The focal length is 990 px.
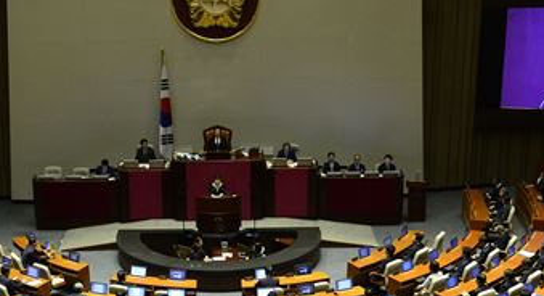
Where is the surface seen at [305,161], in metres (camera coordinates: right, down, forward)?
(0.77, 0.32, 22.88)

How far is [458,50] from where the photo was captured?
990 inches

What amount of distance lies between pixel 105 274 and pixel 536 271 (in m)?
8.41

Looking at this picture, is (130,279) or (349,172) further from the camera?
(349,172)

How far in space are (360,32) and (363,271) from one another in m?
7.35

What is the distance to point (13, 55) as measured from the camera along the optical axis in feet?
77.6

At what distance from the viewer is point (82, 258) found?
20681mm

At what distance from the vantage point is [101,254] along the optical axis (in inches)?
823

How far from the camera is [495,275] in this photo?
17.4 metres

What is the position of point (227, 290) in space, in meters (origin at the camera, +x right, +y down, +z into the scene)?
(-0.86, 2.71, 18.72)

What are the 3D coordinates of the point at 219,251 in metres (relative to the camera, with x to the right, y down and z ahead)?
(-1.10, 2.16, 20.48)

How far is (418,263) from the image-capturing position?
18437 mm

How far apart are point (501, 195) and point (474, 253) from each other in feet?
11.1

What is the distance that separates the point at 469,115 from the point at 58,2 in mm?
10619

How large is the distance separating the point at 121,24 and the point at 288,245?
6965 mm

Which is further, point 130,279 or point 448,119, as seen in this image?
point 448,119

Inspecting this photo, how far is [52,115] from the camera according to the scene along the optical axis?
79.0 ft

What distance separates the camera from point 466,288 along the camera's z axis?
16.8 metres

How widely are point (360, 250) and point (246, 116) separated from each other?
5.28 metres

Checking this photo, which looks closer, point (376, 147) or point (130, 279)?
point (130, 279)

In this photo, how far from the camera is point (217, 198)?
20.6 meters
